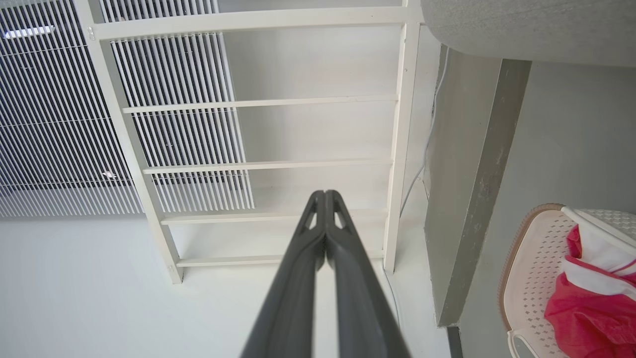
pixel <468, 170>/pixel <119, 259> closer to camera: pixel <468, 170>
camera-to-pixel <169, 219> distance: 95.9 cm
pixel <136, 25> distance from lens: 62.3 cm
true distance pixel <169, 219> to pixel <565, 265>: 115.7 cm
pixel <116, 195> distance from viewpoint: 107.1 cm
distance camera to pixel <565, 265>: 40.1 cm
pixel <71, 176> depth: 101.0 cm
